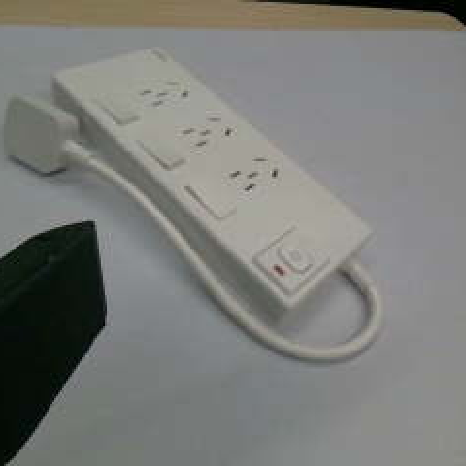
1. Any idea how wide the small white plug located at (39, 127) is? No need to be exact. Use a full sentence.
The small white plug located at (39, 127) is approximately 4 centimeters in width.
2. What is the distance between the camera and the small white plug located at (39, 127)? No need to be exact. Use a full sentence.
The small white plug located at (39, 127) appears at a camera distance of 23 centimeters.
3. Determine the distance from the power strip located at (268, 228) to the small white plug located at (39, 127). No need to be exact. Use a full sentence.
The segment joining the power strip located at (268, 228) and the small white plug located at (39, 127) has a length of 14 centimeters.
